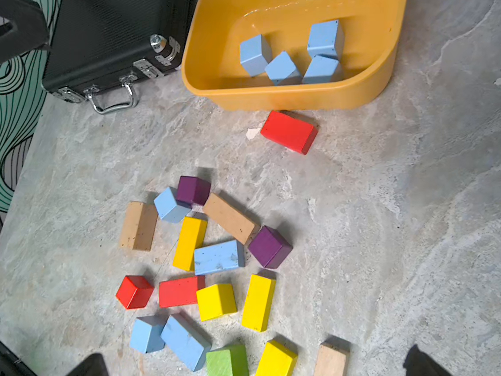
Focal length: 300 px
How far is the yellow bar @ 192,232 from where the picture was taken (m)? Approx. 0.368 m.
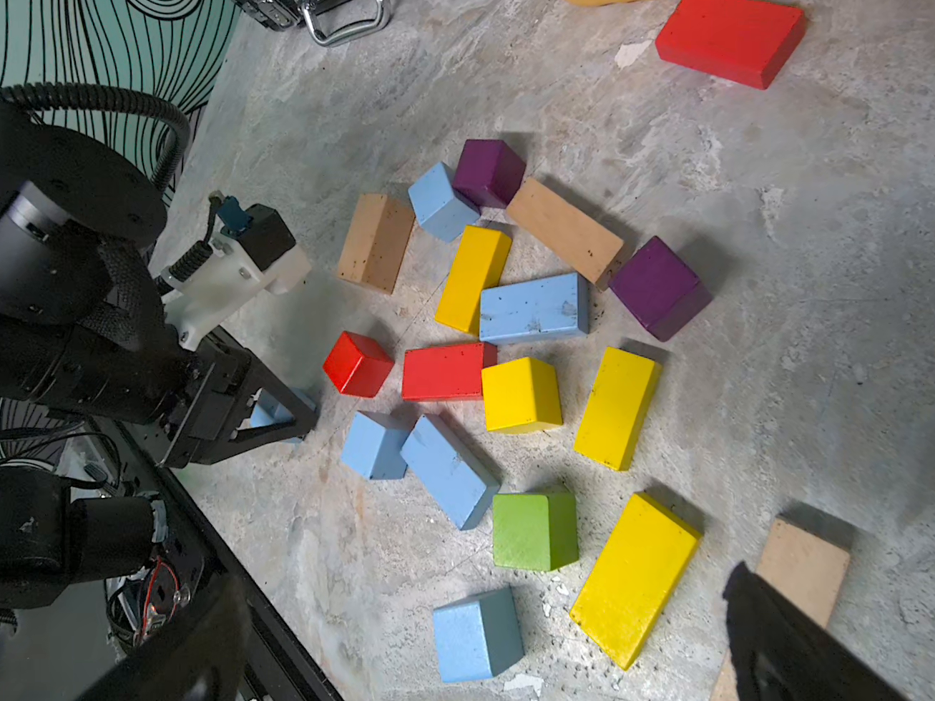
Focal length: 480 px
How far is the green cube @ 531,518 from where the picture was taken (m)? Approx. 0.220 m.
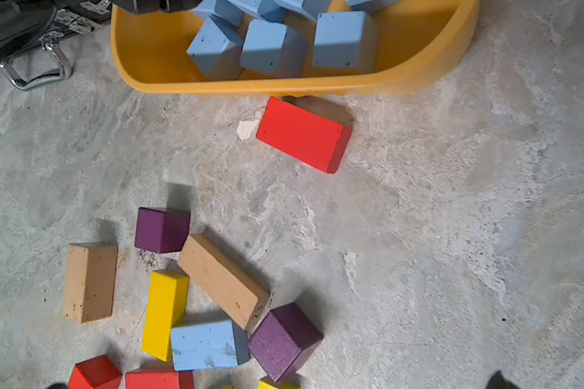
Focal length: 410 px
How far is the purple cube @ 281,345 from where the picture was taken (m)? Approx. 0.245 m.
